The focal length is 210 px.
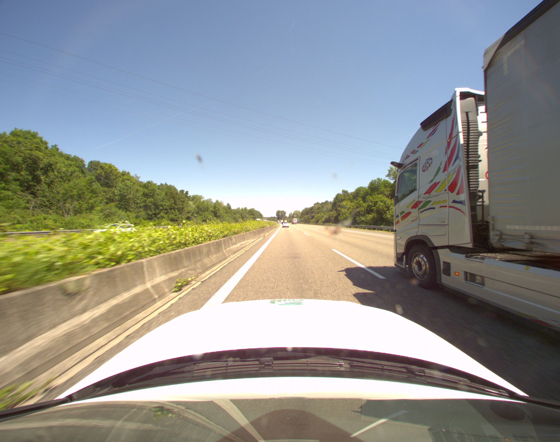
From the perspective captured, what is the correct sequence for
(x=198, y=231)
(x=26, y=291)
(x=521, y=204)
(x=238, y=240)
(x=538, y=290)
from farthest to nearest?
(x=238, y=240) > (x=198, y=231) > (x=521, y=204) > (x=538, y=290) > (x=26, y=291)

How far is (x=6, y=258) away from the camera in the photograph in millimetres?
2474

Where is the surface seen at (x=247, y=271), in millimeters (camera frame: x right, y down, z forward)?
(-1150, 1620, 6666)

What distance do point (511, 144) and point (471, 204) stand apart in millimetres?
957

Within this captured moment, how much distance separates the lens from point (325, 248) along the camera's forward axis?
38.6ft

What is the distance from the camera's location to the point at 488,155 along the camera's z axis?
3.14m

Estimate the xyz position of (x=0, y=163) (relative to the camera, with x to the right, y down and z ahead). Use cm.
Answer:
(-4734, -934, 3500)

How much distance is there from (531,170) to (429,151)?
1830mm

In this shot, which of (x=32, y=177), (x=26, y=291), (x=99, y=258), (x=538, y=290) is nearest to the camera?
(x=26, y=291)

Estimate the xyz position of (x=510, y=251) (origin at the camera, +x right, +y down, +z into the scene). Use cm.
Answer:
(307, 43, 283)

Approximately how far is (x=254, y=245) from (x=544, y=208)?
12.9 m

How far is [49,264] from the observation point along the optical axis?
2602mm

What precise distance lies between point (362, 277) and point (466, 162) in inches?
135

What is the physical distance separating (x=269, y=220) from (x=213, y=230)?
3260 cm

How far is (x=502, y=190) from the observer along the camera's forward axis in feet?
9.61

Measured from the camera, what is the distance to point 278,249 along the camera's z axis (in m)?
11.8

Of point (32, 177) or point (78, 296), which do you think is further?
point (32, 177)

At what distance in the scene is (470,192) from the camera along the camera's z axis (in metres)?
3.43

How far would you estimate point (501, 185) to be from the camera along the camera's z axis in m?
2.94

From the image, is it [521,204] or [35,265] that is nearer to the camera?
[35,265]

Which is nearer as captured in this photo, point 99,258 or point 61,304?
point 61,304

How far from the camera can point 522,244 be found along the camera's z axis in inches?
106

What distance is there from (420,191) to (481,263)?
1.99m
